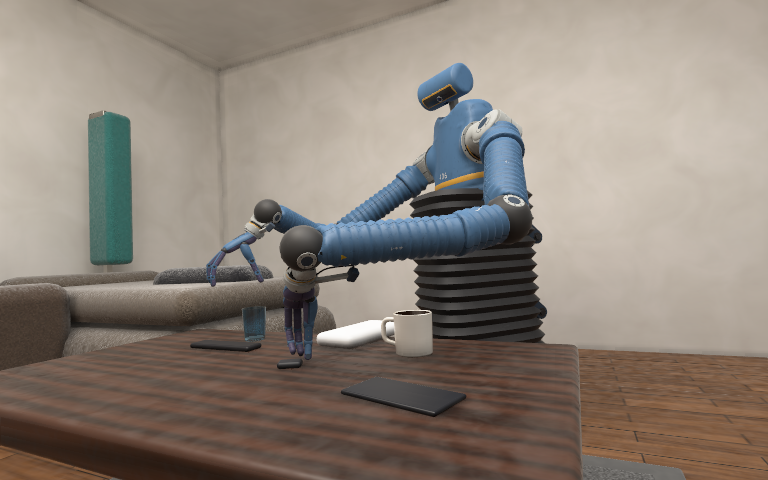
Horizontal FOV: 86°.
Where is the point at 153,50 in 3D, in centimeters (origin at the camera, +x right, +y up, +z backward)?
(-196.3, 161.4, -352.9)

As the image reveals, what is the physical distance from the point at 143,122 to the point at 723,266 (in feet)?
13.939

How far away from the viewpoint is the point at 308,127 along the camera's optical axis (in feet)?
12.182

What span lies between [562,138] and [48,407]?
9.684 ft

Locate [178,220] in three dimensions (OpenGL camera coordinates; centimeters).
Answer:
(-181.2, 17.2, -365.4)

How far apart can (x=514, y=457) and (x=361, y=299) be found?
3048 mm

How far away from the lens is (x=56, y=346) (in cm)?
183.4

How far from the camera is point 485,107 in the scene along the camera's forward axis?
1498 millimetres

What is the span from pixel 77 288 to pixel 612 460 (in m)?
2.430

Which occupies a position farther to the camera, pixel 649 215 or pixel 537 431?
pixel 649 215

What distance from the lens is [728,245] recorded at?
2442 millimetres

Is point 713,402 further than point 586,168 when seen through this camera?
No

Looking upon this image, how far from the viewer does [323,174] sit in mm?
3636

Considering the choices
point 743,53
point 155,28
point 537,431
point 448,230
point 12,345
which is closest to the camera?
point 537,431

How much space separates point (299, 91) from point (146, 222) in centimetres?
172.3

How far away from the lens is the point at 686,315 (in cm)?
252.1

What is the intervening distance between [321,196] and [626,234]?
2.349 m

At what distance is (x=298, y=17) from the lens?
10.911 ft

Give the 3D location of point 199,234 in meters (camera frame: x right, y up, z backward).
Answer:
(-1.714, 0.051, -3.850)

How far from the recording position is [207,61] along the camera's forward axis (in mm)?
3976

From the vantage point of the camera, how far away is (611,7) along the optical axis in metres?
2.723

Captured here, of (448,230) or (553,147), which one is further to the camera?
(553,147)

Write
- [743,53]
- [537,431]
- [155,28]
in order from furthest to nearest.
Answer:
[155,28] > [743,53] > [537,431]
